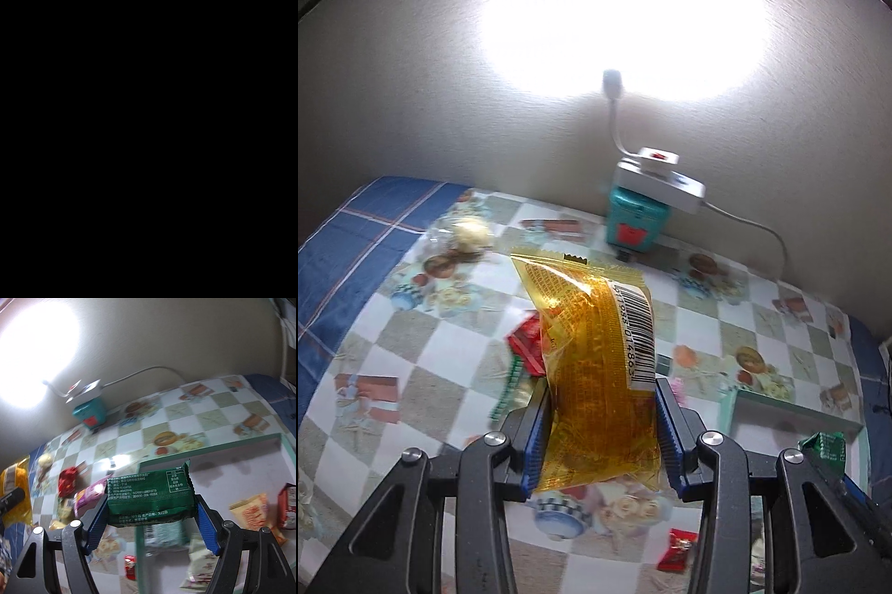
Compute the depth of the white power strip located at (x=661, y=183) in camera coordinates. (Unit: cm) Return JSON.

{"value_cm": 33.1}

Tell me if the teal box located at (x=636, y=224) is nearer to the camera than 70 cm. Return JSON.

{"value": true}

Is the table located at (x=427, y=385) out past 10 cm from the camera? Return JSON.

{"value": true}

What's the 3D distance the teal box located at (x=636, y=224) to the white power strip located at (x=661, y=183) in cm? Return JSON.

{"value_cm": 6.8}

